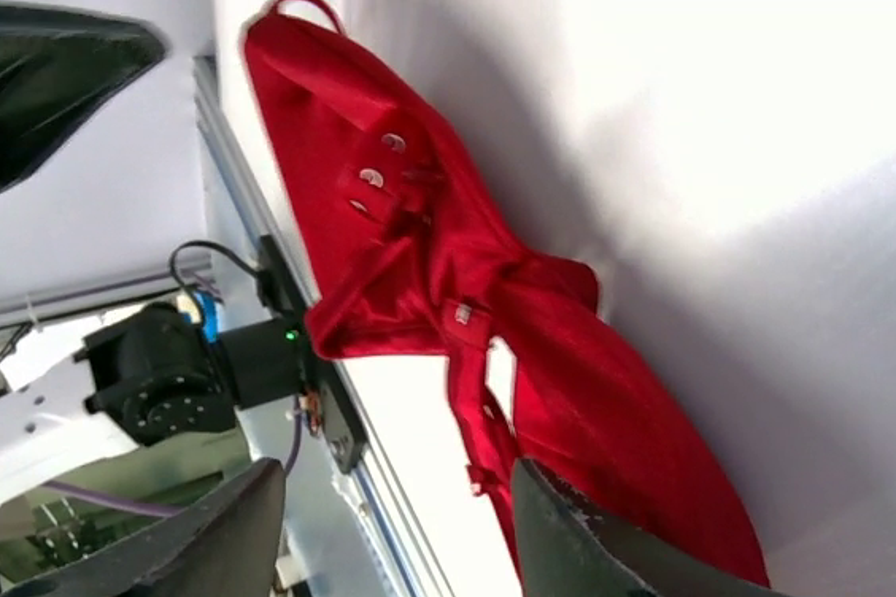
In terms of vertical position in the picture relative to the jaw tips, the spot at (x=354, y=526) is further down.
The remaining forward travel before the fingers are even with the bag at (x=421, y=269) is 10 centimetres.
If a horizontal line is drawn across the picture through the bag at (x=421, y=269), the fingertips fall below it.
